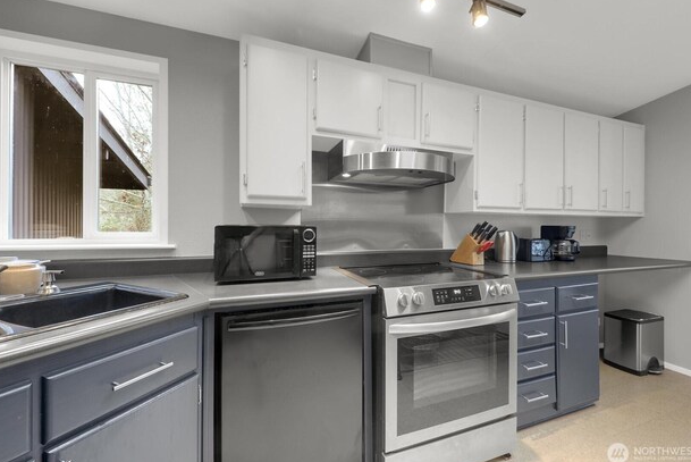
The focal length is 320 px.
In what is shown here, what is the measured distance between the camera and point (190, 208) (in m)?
1.84

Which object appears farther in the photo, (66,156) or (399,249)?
(399,249)

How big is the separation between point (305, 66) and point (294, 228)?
90cm

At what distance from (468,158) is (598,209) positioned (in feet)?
4.59

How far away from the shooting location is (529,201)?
2377mm

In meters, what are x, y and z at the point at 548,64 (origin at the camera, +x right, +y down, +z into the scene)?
(1.48, -1.22, 2.31)

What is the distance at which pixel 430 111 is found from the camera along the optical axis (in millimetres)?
2016

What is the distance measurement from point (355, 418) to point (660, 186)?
129 inches

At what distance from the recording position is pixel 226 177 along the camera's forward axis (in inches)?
75.3

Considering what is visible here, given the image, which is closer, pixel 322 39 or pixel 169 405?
pixel 169 405

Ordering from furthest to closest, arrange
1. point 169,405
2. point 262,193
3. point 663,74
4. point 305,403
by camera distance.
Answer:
1. point 663,74
2. point 262,193
3. point 305,403
4. point 169,405

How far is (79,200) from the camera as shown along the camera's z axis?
1.73 metres

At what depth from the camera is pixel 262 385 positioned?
1275 millimetres

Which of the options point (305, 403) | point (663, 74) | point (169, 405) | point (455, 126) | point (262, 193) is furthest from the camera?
point (663, 74)

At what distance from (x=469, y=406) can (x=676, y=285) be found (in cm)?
253

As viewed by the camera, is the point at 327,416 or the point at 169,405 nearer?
the point at 169,405

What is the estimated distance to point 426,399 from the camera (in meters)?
1.52

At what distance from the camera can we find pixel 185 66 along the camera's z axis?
71.9 inches

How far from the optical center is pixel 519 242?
2.66m

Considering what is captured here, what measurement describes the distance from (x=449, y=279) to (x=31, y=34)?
2382 millimetres

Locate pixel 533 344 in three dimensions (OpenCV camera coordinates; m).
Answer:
(1.10, 0.66, 1.87)

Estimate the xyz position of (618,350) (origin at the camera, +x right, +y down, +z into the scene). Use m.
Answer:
(2.36, 1.02, 2.75)

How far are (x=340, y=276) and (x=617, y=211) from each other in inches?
104
